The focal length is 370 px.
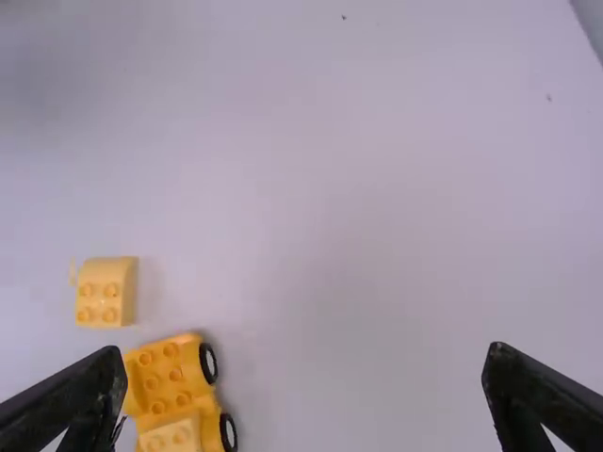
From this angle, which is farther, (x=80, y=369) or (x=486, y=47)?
(x=486, y=47)

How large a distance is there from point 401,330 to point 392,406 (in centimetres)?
5.3

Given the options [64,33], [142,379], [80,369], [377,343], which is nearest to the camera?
[80,369]

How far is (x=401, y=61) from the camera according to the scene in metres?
0.289

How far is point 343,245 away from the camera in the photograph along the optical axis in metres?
0.271

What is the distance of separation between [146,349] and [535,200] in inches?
11.75

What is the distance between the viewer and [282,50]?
28.9cm

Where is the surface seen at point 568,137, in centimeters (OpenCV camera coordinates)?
(20.6, -7.2, 28.3)

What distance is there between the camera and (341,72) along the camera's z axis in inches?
11.31

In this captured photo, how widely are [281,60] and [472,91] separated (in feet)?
0.497

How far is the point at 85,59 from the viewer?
287 mm

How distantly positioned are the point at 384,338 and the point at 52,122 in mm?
298

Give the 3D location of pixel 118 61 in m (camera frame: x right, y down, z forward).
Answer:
(-0.145, -0.133, 0.287)

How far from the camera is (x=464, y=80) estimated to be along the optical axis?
0.287 m

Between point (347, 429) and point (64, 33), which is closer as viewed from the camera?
point (347, 429)

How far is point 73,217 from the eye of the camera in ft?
0.894

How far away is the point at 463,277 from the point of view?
0.882 ft

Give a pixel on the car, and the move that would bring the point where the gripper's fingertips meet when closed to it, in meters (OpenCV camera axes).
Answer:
(171, 381), offset (-0.086, 0.063, 0.142)
